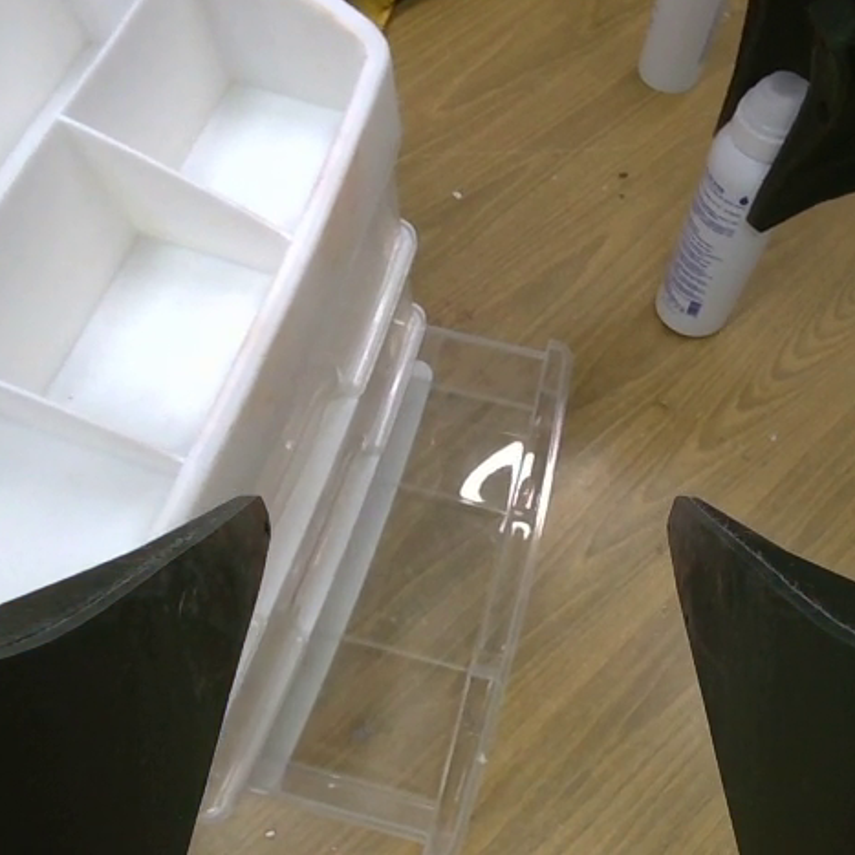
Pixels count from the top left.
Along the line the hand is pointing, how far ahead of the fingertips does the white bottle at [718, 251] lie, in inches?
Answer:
8.4
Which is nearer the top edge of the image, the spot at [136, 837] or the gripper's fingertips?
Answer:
the gripper's fingertips
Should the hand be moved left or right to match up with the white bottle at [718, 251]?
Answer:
right
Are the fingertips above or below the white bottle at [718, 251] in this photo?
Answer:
below
